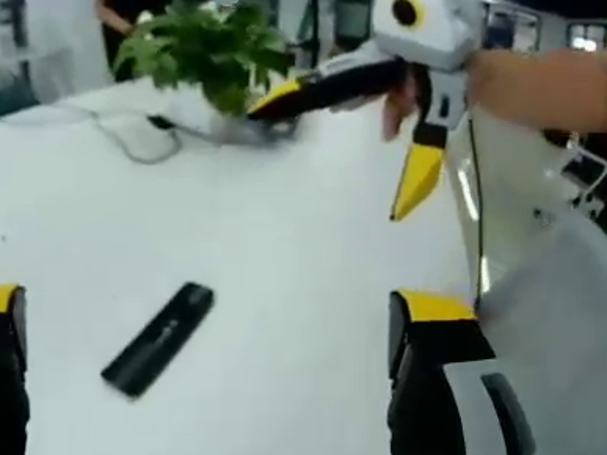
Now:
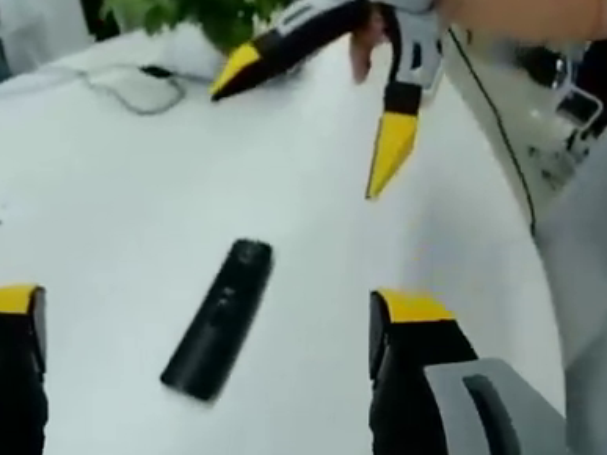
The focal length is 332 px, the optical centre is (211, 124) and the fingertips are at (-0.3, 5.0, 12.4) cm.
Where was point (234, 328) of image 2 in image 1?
[169, 348]
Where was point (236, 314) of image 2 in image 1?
[173, 337]
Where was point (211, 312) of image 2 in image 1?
[153, 334]
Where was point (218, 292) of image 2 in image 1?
[163, 322]
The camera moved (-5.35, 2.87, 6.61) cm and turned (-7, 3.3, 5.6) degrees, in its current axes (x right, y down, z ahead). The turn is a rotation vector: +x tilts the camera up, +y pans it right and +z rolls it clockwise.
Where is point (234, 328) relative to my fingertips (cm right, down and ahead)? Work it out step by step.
In image 1: (169, 348)
Lens distortion: too large to triangulate
Estimated depth ≈ 21.3 cm
Right of the camera ≈ 1.7 cm
Down from the camera ≈ 15.1 cm
Offset = (right, down, depth) - fingertips = (1.7, 15.1, 21.3) - (-0.3, 5.0, 12.4) = (2.0, 10.1, 8.9) cm
Between the fingers? no
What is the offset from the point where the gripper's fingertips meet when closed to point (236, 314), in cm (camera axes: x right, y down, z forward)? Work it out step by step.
In image 1: (173, 337)
Lens distortion: too large to triangulate
Estimated depth ≈ 22.3 cm
Right of the camera ≈ 1.9 cm
Down from the camera ≈ 14.4 cm
Offset = (right, down, depth) - fingertips = (1.9, 14.4, 22.3) - (-0.3, 5.0, 12.4) = (2.2, 9.4, 9.9) cm
Between the fingers? no
